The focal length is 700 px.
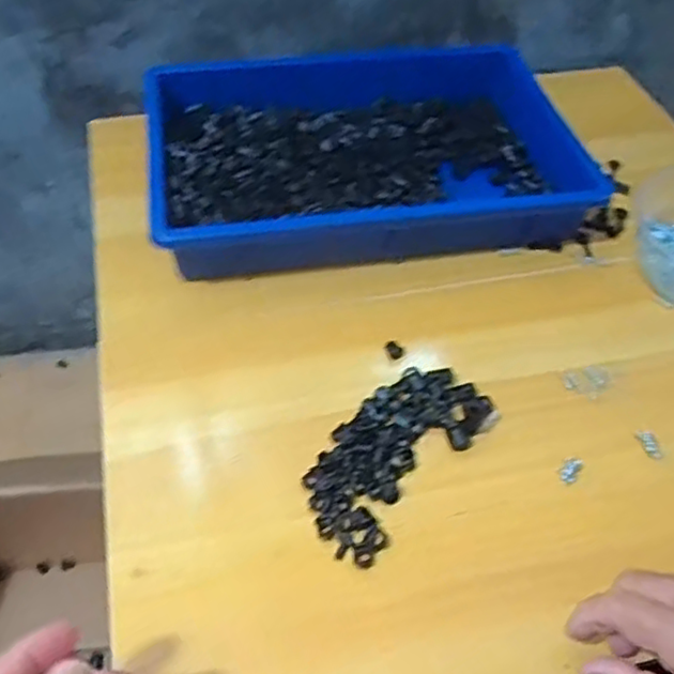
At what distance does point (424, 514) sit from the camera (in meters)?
0.434

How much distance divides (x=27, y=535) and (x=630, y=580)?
758 mm

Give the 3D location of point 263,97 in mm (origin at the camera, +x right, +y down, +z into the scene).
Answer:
(-75, -244, 712)

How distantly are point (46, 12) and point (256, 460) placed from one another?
60.8cm

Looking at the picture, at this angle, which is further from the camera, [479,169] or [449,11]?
[449,11]

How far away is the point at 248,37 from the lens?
2.708 ft

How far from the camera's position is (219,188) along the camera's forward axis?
1.877 feet

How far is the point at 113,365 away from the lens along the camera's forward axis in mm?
505

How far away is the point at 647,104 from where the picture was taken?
2.483 ft

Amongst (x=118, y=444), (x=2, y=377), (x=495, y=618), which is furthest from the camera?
(x=2, y=377)

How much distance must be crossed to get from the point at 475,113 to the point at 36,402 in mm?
779

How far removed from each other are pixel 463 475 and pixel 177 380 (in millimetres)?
213

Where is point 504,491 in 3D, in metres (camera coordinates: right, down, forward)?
(0.108, 0.100, 0.452)

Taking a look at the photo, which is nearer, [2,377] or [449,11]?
[449,11]

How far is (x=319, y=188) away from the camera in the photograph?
1.928ft

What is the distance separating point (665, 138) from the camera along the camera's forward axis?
2.471 ft

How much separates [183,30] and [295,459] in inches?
22.82

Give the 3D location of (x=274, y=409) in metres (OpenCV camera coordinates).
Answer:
(-0.043, 0.049, 0.475)

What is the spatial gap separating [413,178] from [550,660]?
41.5 centimetres

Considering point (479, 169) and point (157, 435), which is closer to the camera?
point (157, 435)

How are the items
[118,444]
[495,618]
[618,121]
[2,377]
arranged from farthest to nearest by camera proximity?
[2,377] > [618,121] > [118,444] > [495,618]

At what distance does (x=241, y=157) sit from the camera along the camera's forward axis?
23.02 inches

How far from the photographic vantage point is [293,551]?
16.25 inches
